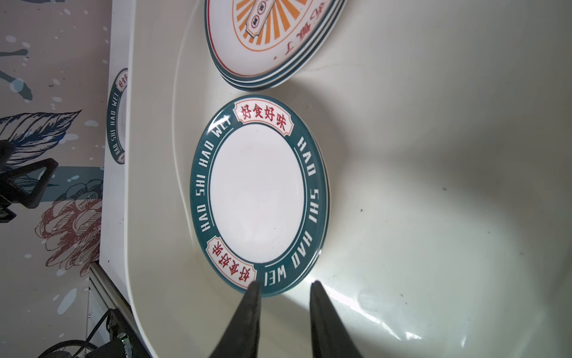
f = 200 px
> Gripper should back off from the sunburst plate at pixel <266, 37>. Down or up in the image?
down
> If the camera stays put, does the bin at pixel <433, 155> need to go right or left to end up horizontally centred?
left
> Is the bin at pixel <433, 155> farther from the camera or closer to it than the sunburst plate at pixel <266, 37>?
closer
> Where the sunburst plate at pixel <266, 37> is the reference, is the bin at pixel <433, 155> right or left of it in the photo?
right
> In image coordinates, must the bin at pixel <433, 155> move up or down to reach the sunburst plate at pixel <266, 37>?
up
